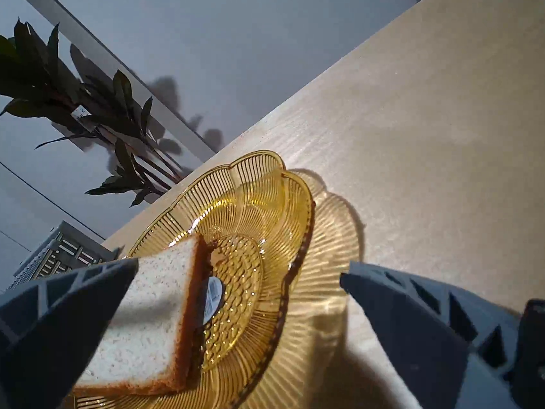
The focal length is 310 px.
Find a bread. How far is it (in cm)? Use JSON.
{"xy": [142, 354], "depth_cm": 18.9}
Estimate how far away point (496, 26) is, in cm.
18.3
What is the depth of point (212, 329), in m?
0.193
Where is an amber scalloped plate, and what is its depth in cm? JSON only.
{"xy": [250, 208], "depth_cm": 24.2}
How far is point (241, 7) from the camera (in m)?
1.440
